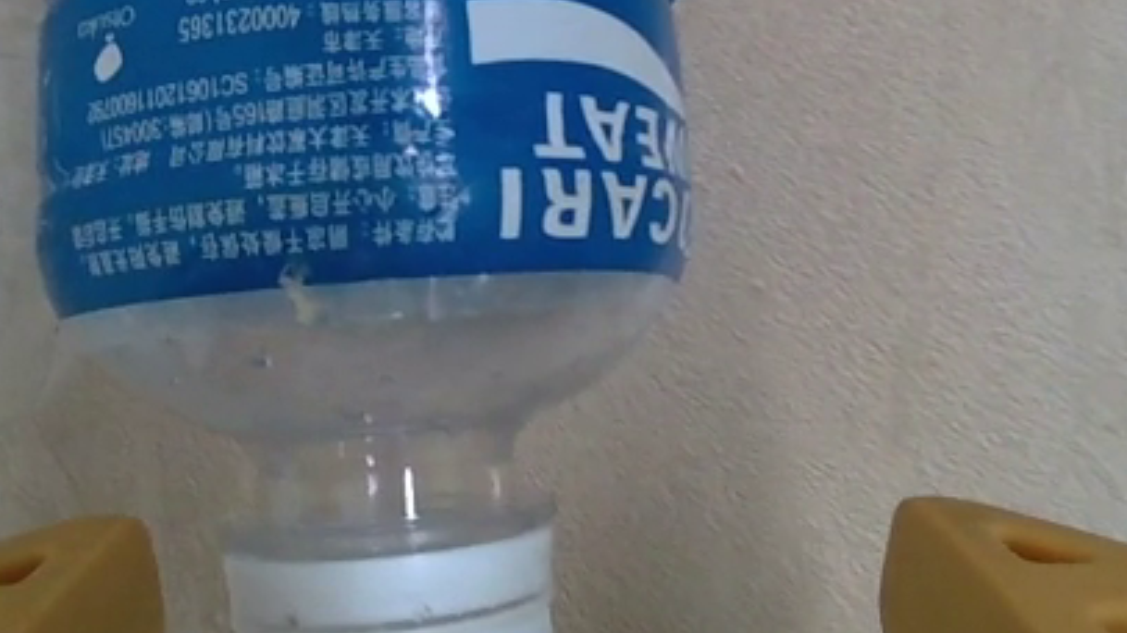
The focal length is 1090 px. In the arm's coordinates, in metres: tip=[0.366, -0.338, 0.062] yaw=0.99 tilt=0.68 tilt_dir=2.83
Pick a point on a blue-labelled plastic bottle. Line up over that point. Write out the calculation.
Blue-labelled plastic bottle: at (362, 26)
Spot straight below the gripper: (511, 551)
Offset right in the image ≈ -0.008 m
Offset up in the image ≈ 0.041 m
Image right, in the arm's axes = (cos(yaw), sin(yaw)) = (cos(0.99), sin(0.99)) = (0.549, 0.836)
Image up, in the arm's axes = (-sin(yaw), cos(yaw)) = (-0.836, 0.549)
Move = offset right × image right + offset up × image up = -0.008 × (0.549, 0.836) + 0.041 × (-0.836, 0.549) = (-0.039, 0.016) m
Target = tip + move = (0.366, -0.338) + (-0.039, 0.016) = (0.327, -0.322) m
Distance to move = √((-0.039)² + 0.016²) = 0.042 m
Lined up before moving (within 0.02 m)? 0.042 ≥ 0.02, so no
